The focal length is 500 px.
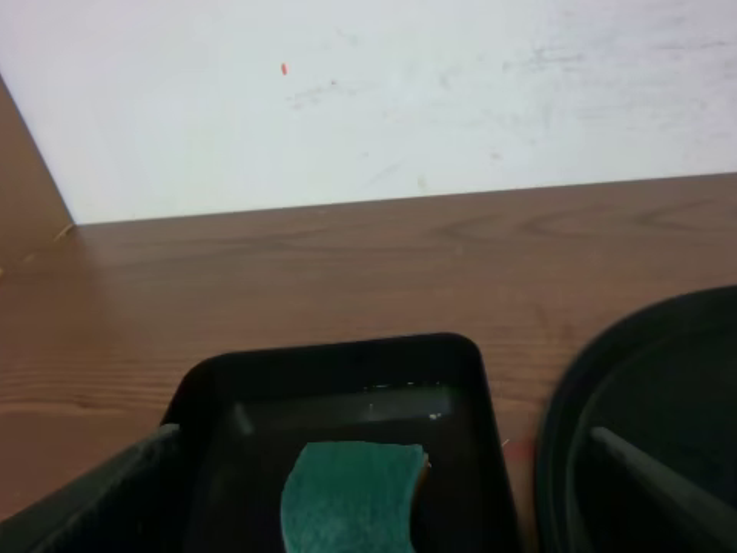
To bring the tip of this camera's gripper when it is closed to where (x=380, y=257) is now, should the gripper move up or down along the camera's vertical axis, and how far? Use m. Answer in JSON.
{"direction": "up", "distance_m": 0.053}

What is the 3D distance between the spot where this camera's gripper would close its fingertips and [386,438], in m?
0.224

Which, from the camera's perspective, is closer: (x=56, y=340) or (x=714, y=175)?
(x=56, y=340)

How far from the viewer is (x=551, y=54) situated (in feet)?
1.655

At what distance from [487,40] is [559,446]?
408mm

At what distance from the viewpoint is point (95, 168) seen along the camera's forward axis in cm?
65.7

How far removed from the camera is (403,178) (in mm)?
603

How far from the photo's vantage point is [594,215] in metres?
0.504

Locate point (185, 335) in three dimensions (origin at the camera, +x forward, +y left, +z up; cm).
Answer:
(44.2, 16.0, -5.2)

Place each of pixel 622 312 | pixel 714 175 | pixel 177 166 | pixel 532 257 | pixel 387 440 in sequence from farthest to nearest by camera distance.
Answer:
pixel 177 166
pixel 714 175
pixel 532 257
pixel 622 312
pixel 387 440

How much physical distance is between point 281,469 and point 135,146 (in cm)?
49.3

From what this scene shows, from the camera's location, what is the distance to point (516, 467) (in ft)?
0.910

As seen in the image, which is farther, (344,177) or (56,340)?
(344,177)

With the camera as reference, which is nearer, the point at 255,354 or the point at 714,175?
the point at 255,354

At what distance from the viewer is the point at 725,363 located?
1.015 feet

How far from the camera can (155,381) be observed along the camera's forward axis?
39.5 centimetres

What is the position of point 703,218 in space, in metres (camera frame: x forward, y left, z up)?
(0.464, -0.322, 0.055)

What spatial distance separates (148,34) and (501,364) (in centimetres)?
51.2

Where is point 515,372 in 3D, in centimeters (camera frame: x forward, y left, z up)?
(34.0, -10.1, -6.6)

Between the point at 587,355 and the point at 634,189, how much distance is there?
11.99 inches

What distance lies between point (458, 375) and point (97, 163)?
1.846ft

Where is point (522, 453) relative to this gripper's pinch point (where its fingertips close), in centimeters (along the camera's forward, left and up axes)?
(18.9, -8.7, -6.9)

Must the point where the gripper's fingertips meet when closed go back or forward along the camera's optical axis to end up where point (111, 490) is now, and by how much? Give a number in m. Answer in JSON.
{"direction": "back", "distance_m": 0.019}

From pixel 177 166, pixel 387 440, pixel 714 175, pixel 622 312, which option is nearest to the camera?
pixel 387 440

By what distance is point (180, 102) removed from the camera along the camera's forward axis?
1.937 ft

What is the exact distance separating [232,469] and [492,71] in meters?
0.451

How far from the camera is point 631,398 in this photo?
30.0 cm
